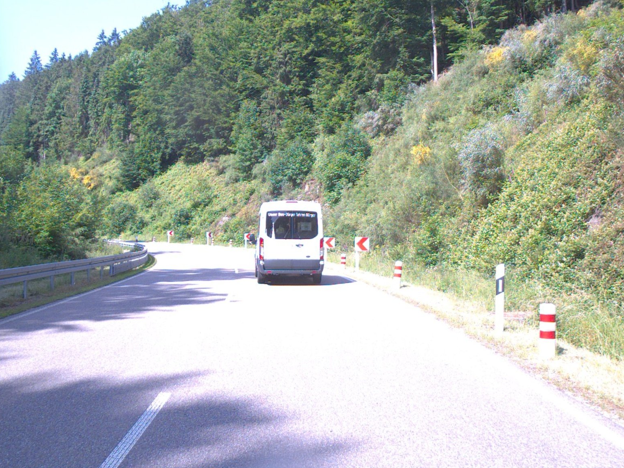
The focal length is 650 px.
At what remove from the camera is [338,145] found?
207 ft

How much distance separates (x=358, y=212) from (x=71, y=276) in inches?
969

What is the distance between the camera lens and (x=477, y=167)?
74.7ft

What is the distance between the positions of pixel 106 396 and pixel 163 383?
2.27ft

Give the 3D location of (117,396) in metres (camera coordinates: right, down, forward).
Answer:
(-1.84, 1.46, 6.15)

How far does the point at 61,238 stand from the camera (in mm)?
29692

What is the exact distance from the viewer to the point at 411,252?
88.9 ft

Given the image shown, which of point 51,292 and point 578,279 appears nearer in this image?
point 578,279

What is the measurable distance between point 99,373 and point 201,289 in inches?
427

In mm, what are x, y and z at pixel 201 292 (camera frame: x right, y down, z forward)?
(-2958, 1478, 17426)

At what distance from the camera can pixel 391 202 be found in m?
32.2

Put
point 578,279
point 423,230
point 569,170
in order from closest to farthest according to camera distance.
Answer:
point 578,279, point 569,170, point 423,230

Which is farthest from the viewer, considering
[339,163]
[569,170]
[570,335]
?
[339,163]

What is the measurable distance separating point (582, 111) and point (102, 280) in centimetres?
1822

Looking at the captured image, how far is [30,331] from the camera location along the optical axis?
10273 mm

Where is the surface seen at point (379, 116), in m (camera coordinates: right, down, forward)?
(6.56, -10.84, 63.44)

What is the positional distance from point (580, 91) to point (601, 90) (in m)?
9.82

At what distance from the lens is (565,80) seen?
87.5 ft

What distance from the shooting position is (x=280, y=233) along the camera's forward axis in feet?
62.9

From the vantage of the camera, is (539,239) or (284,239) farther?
(284,239)

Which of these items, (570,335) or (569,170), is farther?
(569,170)

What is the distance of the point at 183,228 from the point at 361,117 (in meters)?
24.9

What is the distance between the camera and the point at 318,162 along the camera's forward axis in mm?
70180
